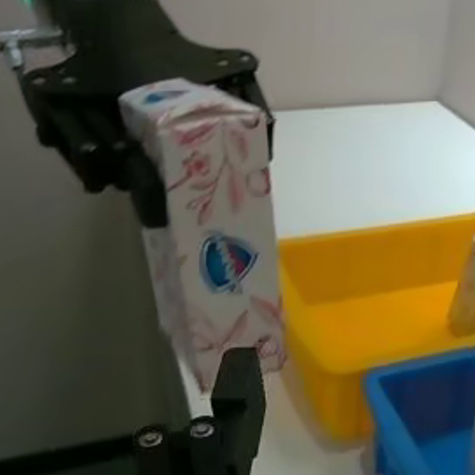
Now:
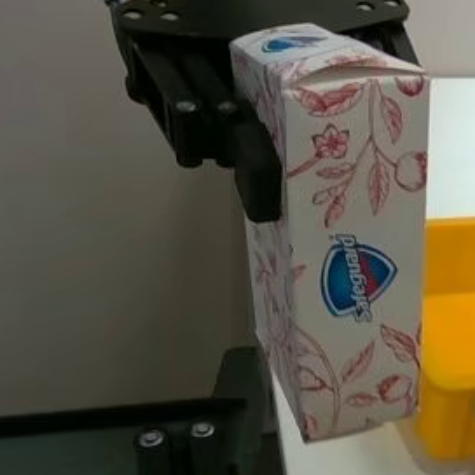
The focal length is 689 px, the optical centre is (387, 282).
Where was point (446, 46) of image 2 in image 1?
[327, 79]
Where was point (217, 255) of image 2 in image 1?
[123, 292]
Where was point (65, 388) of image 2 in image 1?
out of view
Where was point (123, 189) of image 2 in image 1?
[21, 234]
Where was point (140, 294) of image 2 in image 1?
[47, 337]
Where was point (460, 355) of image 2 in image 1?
[353, 351]
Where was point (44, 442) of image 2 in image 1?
out of view
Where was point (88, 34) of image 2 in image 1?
out of view
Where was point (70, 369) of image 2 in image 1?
out of view
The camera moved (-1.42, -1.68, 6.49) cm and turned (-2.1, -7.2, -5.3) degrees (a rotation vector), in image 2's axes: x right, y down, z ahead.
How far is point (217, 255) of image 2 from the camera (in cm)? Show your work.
In image 1: (123, 292)
Lens distortion: small
With the camera's turn undone = (123, 292) rotated by (2.1, 7.2, 5.3) degrees = (219, 247)
Parallax in y = 247 − 255 = -8 px, too small to triangulate
Depth by eye ≈ 114.8 cm
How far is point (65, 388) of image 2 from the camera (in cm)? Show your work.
In image 1: out of view, so can't triangulate
Depth by eye ≈ 127.8 cm
